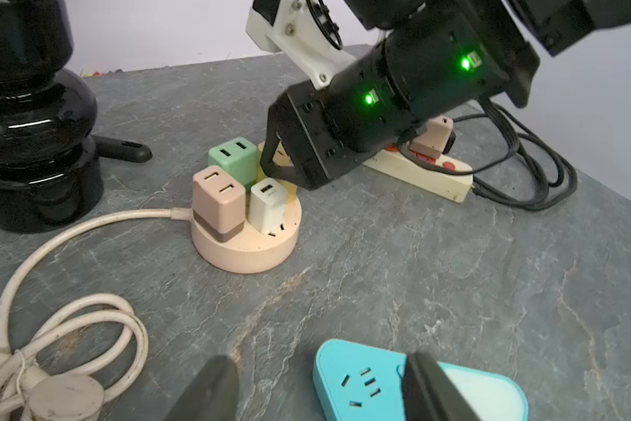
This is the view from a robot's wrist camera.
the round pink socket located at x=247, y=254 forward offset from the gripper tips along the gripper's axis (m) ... 0.17
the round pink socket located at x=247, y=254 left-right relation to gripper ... left
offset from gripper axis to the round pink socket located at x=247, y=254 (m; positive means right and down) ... [-0.05, 0.10]
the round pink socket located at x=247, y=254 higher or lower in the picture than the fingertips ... higher
